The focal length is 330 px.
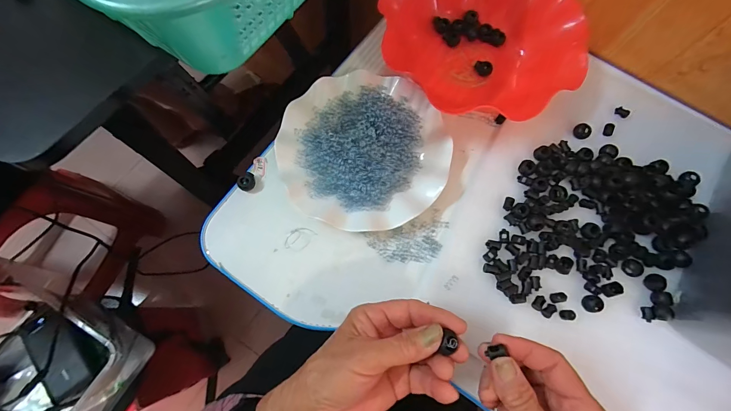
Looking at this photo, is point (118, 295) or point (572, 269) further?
point (118, 295)

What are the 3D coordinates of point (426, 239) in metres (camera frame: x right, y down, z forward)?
(0.064, 0.036, 0.346)

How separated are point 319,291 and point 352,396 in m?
0.112

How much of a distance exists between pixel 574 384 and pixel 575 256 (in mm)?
149

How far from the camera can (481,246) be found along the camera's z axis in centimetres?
33.8

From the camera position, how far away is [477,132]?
38.9cm

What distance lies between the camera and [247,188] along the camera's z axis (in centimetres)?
35.1

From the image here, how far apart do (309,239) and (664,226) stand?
35.8 cm

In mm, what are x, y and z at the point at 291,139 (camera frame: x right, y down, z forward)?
(-80, -71, 354)

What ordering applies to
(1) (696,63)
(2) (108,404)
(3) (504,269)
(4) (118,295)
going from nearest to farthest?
1. (3) (504,269)
2. (1) (696,63)
3. (2) (108,404)
4. (4) (118,295)

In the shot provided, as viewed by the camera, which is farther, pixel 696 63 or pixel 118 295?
pixel 118 295

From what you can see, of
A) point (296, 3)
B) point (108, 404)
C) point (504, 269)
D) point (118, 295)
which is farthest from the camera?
point (118, 295)

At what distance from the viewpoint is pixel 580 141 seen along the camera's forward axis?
1.230ft

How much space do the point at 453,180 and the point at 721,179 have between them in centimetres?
30.4

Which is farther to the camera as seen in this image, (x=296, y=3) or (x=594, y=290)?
(x=594, y=290)

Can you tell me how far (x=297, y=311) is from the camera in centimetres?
32.1

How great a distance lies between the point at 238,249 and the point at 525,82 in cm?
37.2

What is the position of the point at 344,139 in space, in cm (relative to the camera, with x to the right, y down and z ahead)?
(-2.3, -7.1, 35.2)

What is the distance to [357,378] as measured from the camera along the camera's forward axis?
0.235 meters

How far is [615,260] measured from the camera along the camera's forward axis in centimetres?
33.5

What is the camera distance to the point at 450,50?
1.361 feet

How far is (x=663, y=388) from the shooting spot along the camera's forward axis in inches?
12.06

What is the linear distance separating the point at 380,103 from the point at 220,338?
0.843 m
